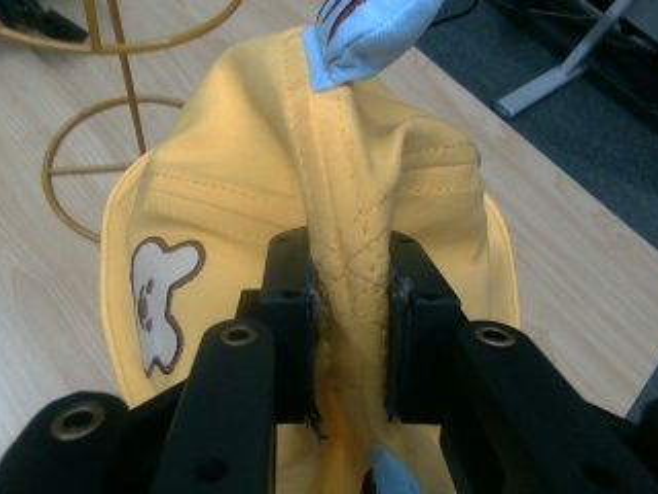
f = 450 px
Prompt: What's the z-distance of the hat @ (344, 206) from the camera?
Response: 9 centimetres.

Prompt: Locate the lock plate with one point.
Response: I can't find the lock plate in this picture.

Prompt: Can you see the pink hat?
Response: No.

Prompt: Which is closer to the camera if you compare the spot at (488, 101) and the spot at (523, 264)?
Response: The spot at (523, 264).

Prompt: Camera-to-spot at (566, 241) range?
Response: 44 centimetres.

